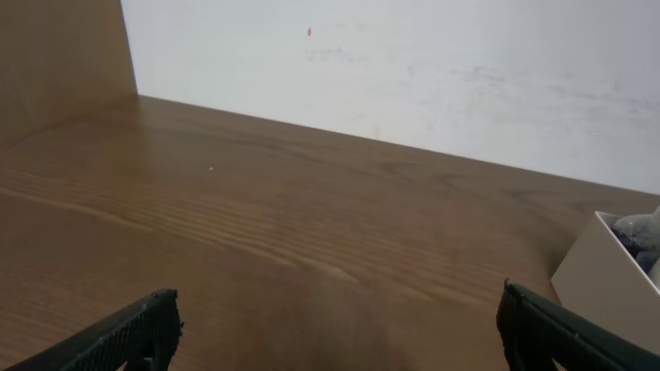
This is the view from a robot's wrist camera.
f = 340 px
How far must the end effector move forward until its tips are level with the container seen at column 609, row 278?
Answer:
13.5 cm.
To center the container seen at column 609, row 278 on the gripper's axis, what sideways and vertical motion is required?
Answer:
Right 22.2 cm, down 11.1 cm.
